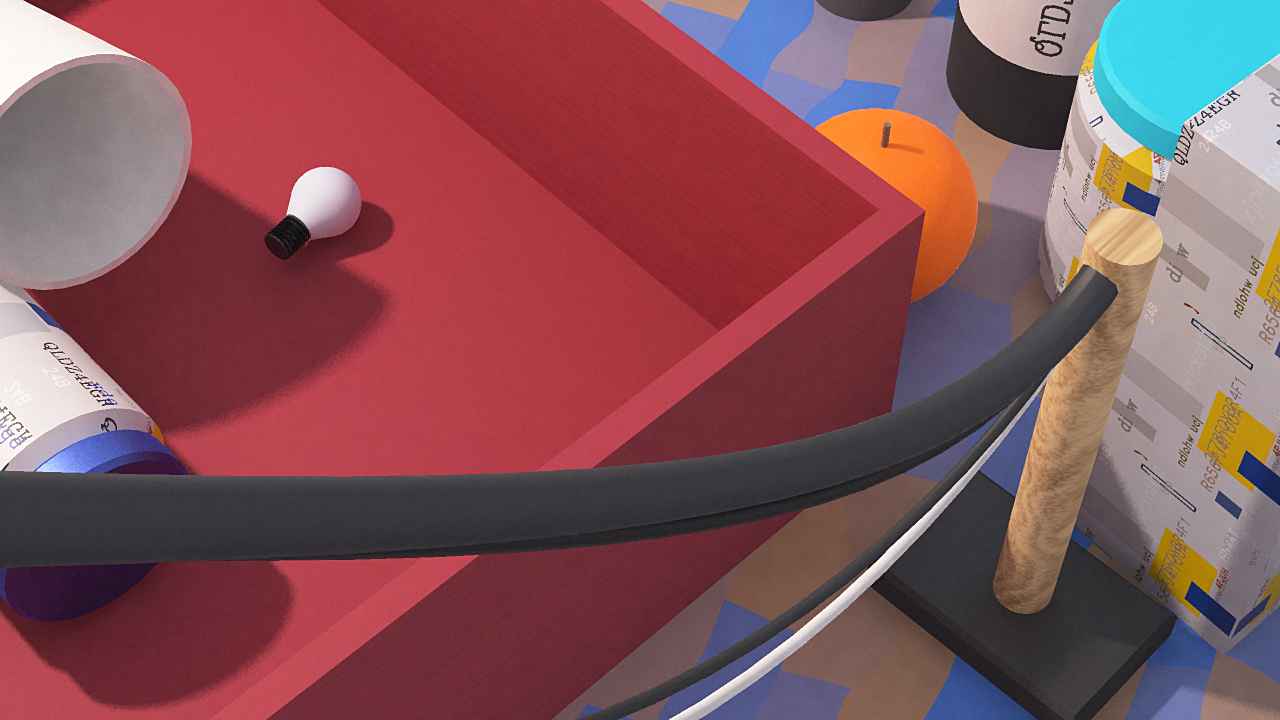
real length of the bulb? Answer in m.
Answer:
0.032 meters
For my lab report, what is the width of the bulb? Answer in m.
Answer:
0.022 meters
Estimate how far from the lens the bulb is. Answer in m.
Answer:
0.748 meters
